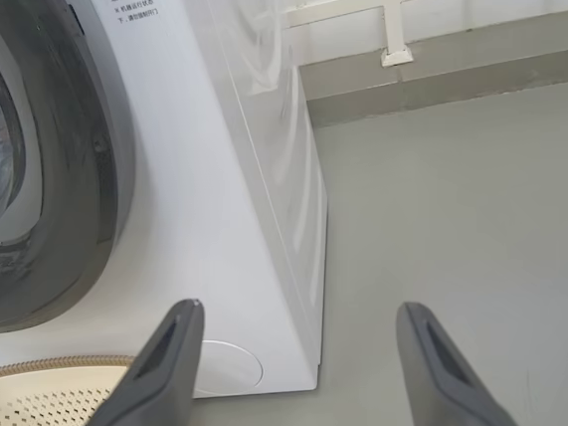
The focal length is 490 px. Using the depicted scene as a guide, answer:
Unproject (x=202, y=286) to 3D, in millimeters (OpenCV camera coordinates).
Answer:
(-75, 69, 446)

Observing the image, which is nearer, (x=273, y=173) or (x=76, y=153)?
(x=76, y=153)

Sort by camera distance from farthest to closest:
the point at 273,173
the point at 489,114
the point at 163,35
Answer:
the point at 489,114 → the point at 273,173 → the point at 163,35

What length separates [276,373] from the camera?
51.1 cm

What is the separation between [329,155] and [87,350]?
602 mm

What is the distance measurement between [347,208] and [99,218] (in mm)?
517

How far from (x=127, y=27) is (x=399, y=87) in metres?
0.772

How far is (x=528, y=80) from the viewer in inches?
38.27

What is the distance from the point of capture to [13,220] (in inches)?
15.72

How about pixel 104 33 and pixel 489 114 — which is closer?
pixel 104 33

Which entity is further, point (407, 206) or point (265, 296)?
point (407, 206)

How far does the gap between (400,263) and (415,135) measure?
1.185ft

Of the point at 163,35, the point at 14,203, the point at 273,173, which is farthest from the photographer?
the point at 273,173

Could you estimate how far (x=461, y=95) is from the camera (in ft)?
3.278

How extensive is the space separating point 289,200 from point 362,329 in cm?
19.8

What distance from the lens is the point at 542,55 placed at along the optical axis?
94.7 centimetres

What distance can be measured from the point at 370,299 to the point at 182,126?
15.06 inches

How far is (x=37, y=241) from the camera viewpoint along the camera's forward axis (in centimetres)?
38.4

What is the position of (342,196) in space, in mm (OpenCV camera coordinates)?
(104, -27, 849)

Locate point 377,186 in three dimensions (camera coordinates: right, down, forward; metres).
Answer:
(0.164, -0.044, 0.841)

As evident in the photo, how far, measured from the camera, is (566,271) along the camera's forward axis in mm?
584

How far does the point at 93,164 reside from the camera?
0.332m

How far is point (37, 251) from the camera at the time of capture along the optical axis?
0.387 m
